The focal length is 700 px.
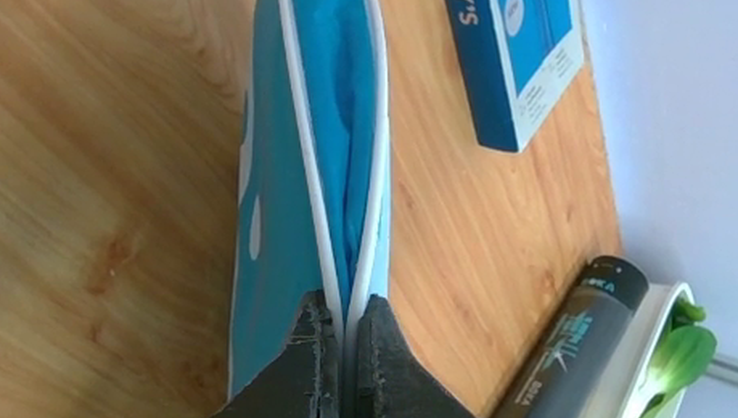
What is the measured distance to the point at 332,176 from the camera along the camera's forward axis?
0.458 ft

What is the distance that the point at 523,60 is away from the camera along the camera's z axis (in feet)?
1.568

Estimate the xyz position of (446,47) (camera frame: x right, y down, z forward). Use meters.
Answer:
(0.050, -0.105, 0.457)

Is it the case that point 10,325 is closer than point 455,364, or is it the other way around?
point 10,325

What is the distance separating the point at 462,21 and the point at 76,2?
0.253 m

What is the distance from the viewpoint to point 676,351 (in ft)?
2.736

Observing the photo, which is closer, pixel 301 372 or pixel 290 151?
pixel 301 372

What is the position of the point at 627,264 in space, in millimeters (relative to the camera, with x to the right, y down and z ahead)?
(271, 59, 732)

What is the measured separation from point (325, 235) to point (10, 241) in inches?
7.01

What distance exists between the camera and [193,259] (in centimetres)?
33.1

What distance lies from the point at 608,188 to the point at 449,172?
338 mm

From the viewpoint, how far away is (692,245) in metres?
0.816

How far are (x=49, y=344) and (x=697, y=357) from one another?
31.24 inches

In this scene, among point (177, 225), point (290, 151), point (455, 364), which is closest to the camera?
point (290, 151)

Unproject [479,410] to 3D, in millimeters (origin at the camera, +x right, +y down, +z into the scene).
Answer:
(102, 186, 639)

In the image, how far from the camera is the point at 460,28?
0.447 metres

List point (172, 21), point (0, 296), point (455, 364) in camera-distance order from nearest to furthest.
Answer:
point (0, 296), point (172, 21), point (455, 364)

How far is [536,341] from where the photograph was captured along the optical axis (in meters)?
0.707

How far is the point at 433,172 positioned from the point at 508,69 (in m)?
0.084

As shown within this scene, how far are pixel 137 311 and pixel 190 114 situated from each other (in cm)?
9.2

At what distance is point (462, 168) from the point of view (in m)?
0.509

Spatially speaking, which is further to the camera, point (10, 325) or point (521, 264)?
point (521, 264)

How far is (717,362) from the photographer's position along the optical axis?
98.5 centimetres
